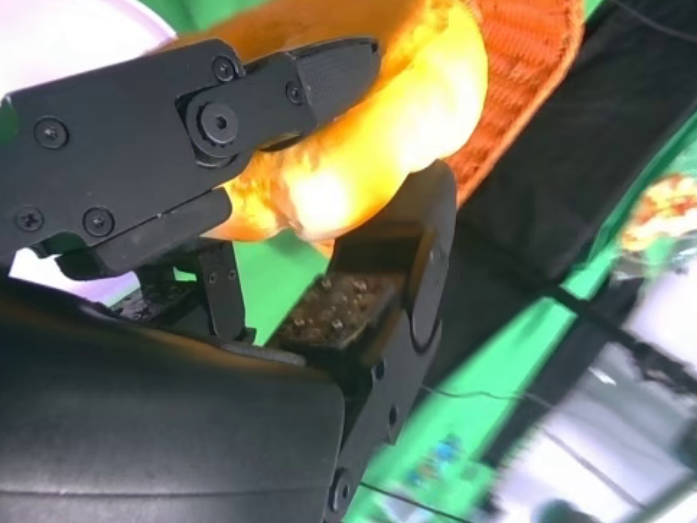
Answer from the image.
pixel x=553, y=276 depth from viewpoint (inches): 34.0
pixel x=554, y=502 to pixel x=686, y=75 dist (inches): 41.9
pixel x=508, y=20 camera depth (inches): 19.1
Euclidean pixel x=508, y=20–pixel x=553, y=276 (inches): 18.9
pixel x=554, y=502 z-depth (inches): 56.2
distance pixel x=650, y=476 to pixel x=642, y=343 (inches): 46.0
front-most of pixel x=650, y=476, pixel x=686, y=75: pixel x=686, y=75
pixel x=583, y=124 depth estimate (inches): 36.0
